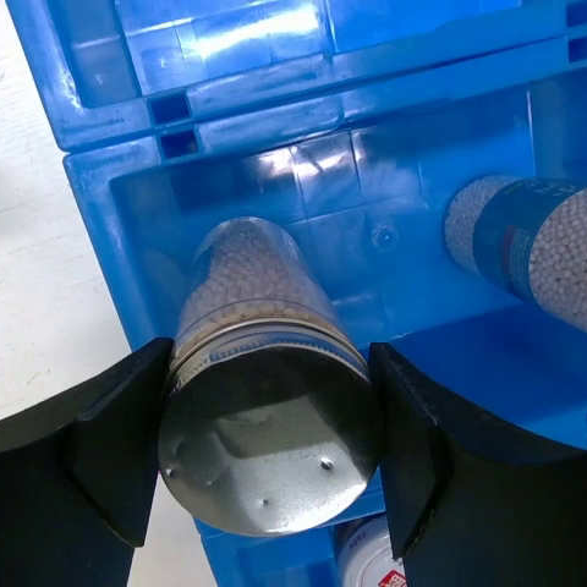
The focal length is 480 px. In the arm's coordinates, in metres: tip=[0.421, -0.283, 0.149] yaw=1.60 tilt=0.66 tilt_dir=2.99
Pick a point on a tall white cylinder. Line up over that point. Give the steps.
Tall white cylinder: pixel (263, 465)
Where the gripper would land: (271, 352)
Offset right in the picture ~ -0.006 m
Offset up in the picture ~ -0.012 m
Picture right, in the arm's axes = (cos(yaw), sin(yaw)) = (cos(1.60), sin(1.60)) = (-0.029, 1.000)
Picture up, in the arm's axes = (-sin(yaw), cos(yaw)) = (-1.000, -0.029)
Move = offset right * picture right + offset up * picture up = -0.006 * (-0.029, 1.000) + (-0.012) * (-1.000, -0.029) = (0.012, -0.006) m
Target = tip + move = (0.421, -0.283) + (0.012, -0.006) = (0.433, -0.289) m
Length of the move = sqrt(0.012**2 + (-0.006)**2) = 0.013 m
Lined up already (within 0.02 m)? 0.013 < 0.02, so yes
